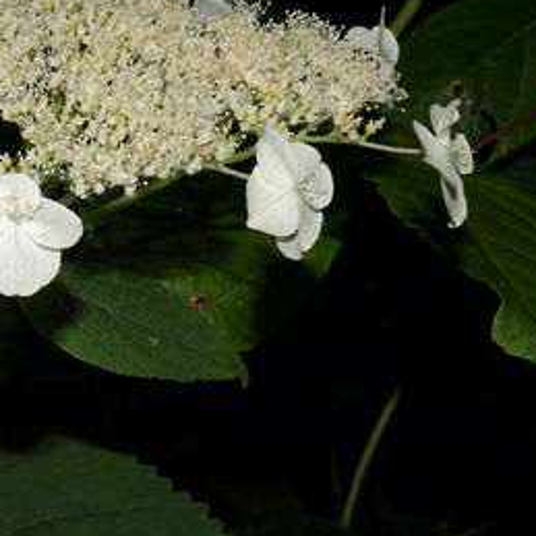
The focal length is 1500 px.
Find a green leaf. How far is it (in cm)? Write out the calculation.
Location: (131, 325)
Endpoints: (36, 294), (245, 369)
Apparent size = √((245 - 36)² + (369 - 294)²) = 222 px
True size ≈ 3.7 cm
Distance = focal length · true size / apparent size = 1500 · 3.7 / 222 = 25.0 cm
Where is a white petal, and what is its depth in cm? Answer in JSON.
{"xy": [13, 263], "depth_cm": 23.3}
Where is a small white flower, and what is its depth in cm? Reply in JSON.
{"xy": [13, 232], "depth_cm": 23.4}
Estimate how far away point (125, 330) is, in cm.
25.0
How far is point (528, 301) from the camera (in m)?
0.264
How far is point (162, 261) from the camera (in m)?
0.294
